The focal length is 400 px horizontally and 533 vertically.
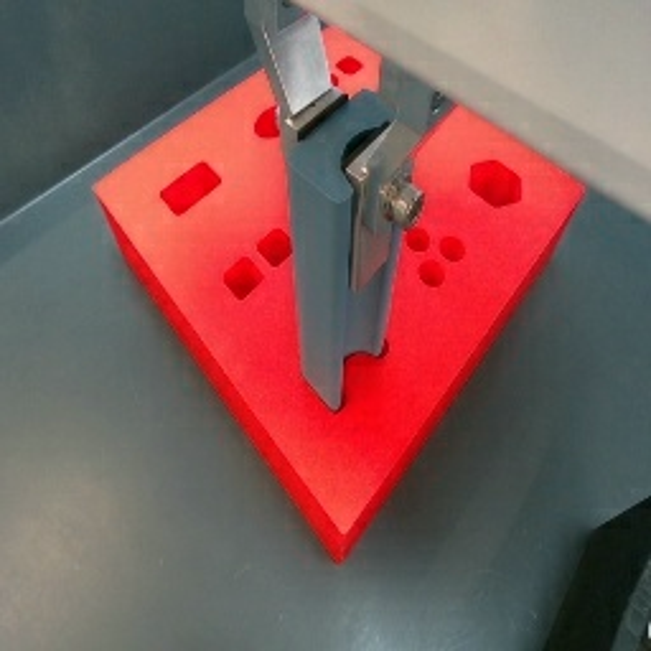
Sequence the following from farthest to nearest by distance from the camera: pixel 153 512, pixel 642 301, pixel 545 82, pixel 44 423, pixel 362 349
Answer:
1. pixel 642 301
2. pixel 44 423
3. pixel 153 512
4. pixel 362 349
5. pixel 545 82

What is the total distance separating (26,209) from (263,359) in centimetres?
25.4

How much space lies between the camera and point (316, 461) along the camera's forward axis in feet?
0.58

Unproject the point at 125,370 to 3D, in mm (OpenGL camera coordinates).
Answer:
(-123, -21, -252)

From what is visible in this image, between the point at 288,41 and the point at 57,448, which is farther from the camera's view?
the point at 57,448

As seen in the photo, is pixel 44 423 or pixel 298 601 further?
pixel 44 423

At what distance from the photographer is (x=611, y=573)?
0.17 meters

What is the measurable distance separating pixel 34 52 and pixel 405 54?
1.066 feet

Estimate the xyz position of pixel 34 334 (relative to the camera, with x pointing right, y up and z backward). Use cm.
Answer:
(-19.1, -0.5, -26.4)

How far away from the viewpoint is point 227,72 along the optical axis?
399 millimetres

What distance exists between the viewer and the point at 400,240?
15.1cm

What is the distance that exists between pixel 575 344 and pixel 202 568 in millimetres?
250

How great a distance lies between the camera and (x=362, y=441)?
0.18 meters

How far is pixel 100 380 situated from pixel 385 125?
0.701 ft

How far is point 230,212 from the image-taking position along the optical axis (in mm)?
243

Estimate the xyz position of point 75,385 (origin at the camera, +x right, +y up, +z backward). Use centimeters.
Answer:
(-15.3, -2.8, -24.7)

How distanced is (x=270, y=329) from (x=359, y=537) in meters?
0.09

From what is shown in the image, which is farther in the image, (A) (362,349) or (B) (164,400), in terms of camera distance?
(B) (164,400)

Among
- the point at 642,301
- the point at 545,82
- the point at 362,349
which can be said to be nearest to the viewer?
the point at 545,82

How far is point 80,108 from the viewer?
1.049ft

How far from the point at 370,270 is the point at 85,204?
0.914 ft

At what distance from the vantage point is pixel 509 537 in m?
0.21

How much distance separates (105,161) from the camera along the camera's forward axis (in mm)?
343
